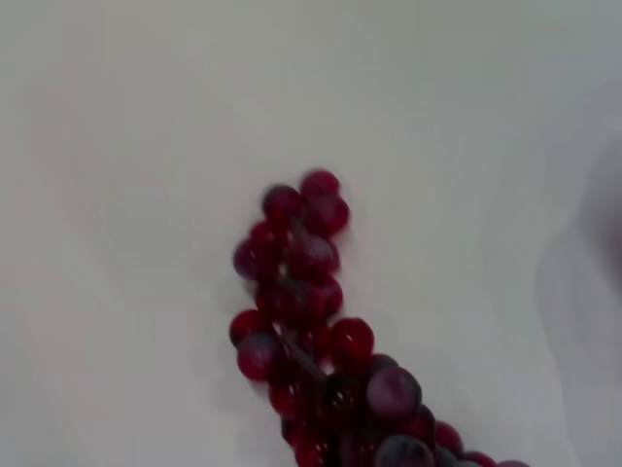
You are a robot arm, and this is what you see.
Prompt: Pixel (258, 178) and pixel (542, 222): distance? (in centimeters)
Response: 11.1

Prompt: Say the depth of pixel (442, 129). (in centimeters)
Response: 24.2

Prompt: Report the point-to-point distance between pixel (265, 25) and pixel (139, 192). (in centimeters)
Response: 9.5

Prompt: How far from the camera would you say pixel (258, 178) is? (in centimeters)
Response: 24.1

Prompt: Depth reading at pixel (139, 192)? (in centimeters)
Response: 24.4

Prompt: What distance separates pixel (185, 140) from pixel (442, 129)? (in centimeters)
Response: 10.7

Prompt: Would you say pixel (194, 71) or pixel (542, 222) is farther from the camera?
Response: pixel (194, 71)

